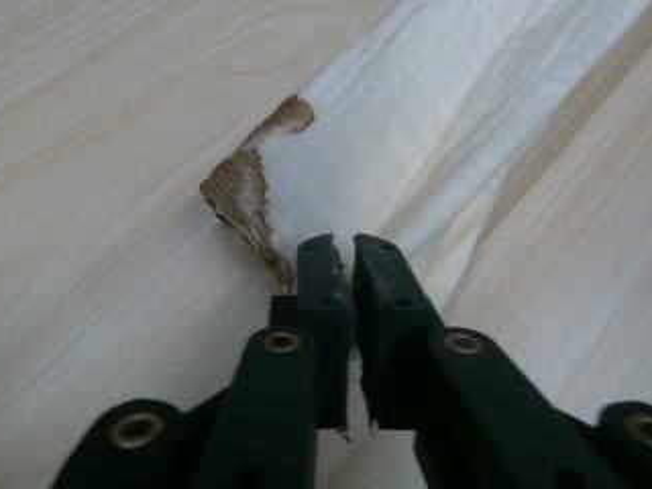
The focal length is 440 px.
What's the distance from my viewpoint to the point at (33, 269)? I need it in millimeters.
124 mm
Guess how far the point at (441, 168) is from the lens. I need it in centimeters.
13.0 cm
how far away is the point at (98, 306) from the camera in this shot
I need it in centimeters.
12.2 cm
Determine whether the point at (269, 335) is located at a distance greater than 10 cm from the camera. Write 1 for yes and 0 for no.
0
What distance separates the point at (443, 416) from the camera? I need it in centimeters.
6.7 cm
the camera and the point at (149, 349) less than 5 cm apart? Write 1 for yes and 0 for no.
0
